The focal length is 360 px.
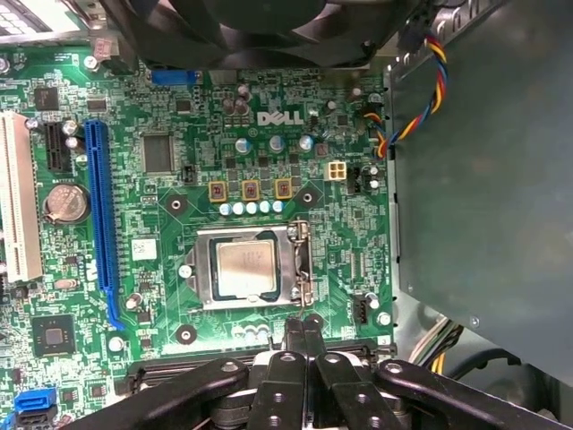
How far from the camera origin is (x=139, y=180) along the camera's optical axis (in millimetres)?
199

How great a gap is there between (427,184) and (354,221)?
1.85 inches

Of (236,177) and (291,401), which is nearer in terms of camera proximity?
(291,401)

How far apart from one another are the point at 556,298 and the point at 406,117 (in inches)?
4.97

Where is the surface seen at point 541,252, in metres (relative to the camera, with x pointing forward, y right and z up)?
(0.115, 0.084, -0.010)

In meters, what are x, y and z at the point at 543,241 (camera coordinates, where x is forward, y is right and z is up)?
(0.114, 0.084, -0.006)

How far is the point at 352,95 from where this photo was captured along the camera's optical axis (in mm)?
201

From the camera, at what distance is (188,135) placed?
20.0 centimetres

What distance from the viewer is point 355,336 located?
218 mm

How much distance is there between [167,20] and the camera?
0.127 m

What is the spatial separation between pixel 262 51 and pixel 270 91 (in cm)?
5.4

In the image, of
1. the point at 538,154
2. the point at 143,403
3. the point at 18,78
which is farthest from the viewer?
the point at 18,78

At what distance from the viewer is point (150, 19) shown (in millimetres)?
120

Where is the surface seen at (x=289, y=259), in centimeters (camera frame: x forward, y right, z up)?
(20.8, 0.3, -2.2)

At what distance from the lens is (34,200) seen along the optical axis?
0.625 ft

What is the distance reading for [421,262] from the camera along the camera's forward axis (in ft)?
0.653

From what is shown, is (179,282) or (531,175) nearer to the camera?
(531,175)

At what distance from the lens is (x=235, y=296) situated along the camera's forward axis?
20.2 centimetres

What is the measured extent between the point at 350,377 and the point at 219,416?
0.039 meters

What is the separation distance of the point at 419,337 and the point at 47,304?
225mm

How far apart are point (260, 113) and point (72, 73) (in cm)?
10.5

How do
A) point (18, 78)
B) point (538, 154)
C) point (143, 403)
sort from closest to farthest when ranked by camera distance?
point (143, 403) → point (538, 154) → point (18, 78)

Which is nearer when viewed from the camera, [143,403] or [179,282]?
[143,403]
